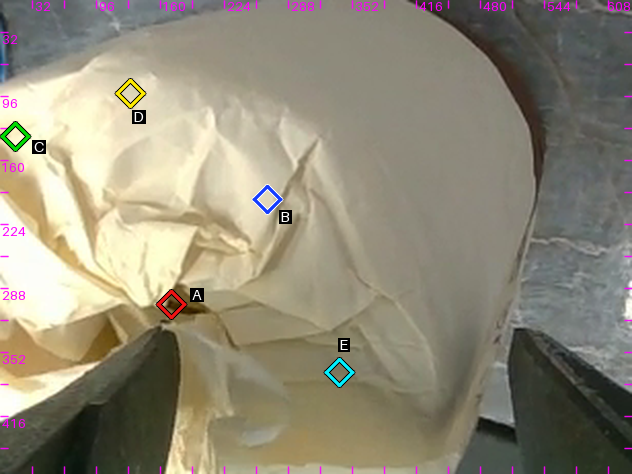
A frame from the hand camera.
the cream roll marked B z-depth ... 4.9 in
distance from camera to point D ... 5.1 in
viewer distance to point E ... 5.4 in
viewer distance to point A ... 5.6 in
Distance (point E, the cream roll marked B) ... 1.3 in
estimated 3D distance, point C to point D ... 1.0 in
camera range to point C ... 5.5 in
